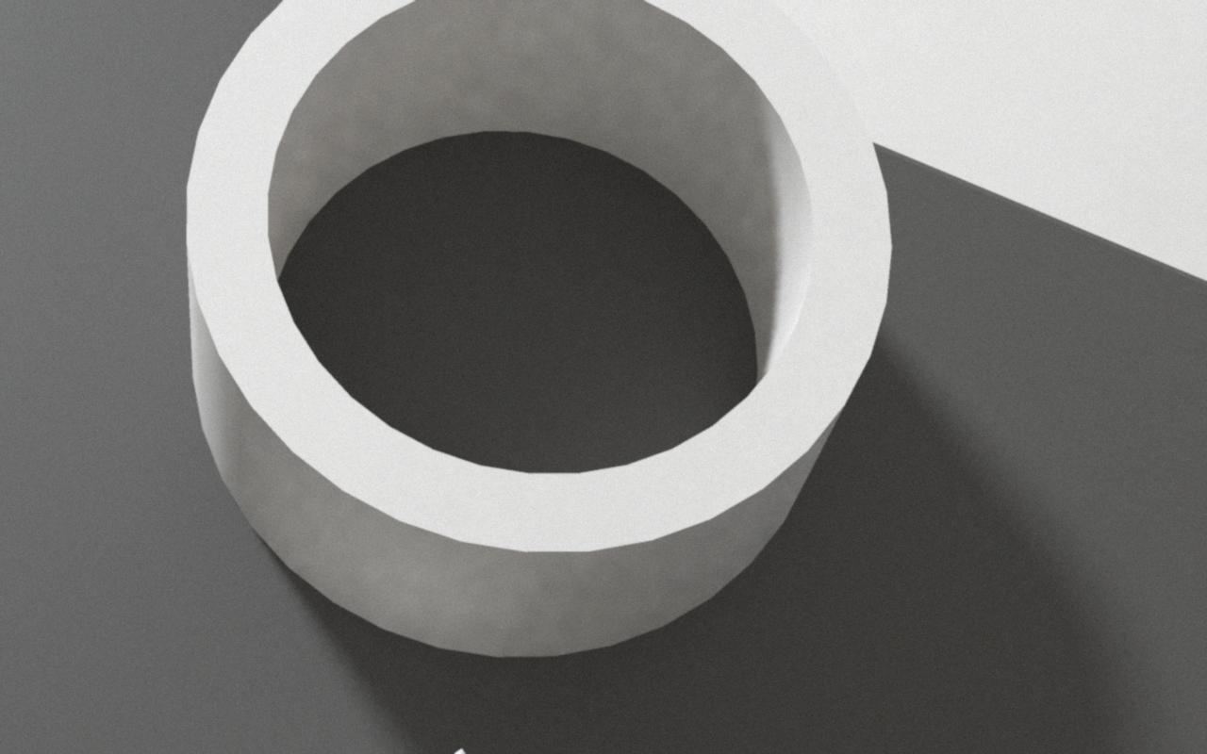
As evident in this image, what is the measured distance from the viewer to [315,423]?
382 mm

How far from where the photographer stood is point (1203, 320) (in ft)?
1.499

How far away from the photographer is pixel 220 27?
0.457 m

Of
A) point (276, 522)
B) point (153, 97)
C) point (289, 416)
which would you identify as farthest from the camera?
point (153, 97)

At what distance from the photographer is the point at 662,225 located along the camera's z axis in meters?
0.452

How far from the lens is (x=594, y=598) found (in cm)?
40.0

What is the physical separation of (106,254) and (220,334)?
0.061 m

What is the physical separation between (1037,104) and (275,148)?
897 mm

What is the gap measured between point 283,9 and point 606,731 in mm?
114

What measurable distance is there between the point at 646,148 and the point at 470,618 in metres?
0.085

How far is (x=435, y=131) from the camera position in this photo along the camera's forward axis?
451mm

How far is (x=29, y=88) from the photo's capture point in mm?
449

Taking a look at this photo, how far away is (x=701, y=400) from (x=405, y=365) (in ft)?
0.150

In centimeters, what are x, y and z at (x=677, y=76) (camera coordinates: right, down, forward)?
(1.1, -4.5, 42.6)

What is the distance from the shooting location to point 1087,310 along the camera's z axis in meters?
0.455

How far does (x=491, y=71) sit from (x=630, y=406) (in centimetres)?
5.5

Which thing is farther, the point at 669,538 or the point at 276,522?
the point at 276,522

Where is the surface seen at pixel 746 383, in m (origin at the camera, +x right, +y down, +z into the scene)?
(0.022, 0.001, 0.444)

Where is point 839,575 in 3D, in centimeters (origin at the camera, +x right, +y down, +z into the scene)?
(3.6, 3.0, 43.4)

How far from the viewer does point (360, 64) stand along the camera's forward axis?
414mm

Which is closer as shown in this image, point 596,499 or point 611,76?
point 596,499

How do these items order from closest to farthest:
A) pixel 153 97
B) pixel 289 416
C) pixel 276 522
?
pixel 289 416
pixel 276 522
pixel 153 97

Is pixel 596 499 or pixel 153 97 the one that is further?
pixel 153 97
